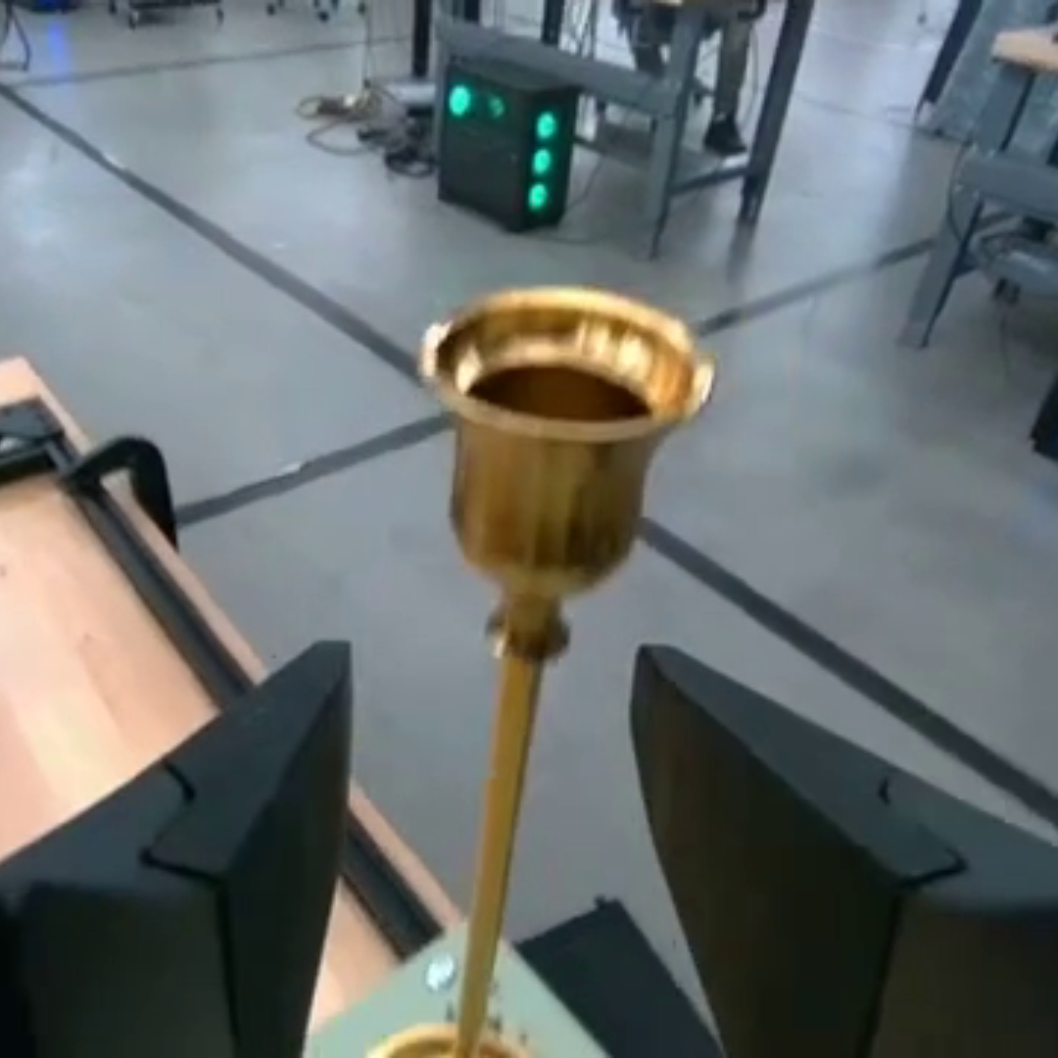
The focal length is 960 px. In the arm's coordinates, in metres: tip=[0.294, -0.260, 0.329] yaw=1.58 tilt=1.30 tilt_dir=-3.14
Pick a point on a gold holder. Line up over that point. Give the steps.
Gold holder: pixel (542, 559)
Where the gripper would land: below the image
Offset right in the image ≈ 0.005 m
Offset up in the image ≈ 0.013 m
Image right, in the arm's axes = (cos(yaw), sin(yaw)) = (cos(1.58), sin(1.58)) = (-0.009, 1.000)
Image up, in the arm's axes = (-sin(yaw), cos(yaw)) = (-1.000, -0.009)
Move = offset right × image right + offset up × image up = 0.005 × (-0.009, 1.000) + 0.013 × (-1.000, -0.009) = (-0.013, 0.005) m
New position = tip + move = (0.294, -0.260) + (-0.013, 0.005) = (0.281, -0.255) m
Distance to move = √((-0.013)² + 0.005²) = 0.014 m
Lined up before the move (within 0.02 m)? 0.014 < 0.02, so yes
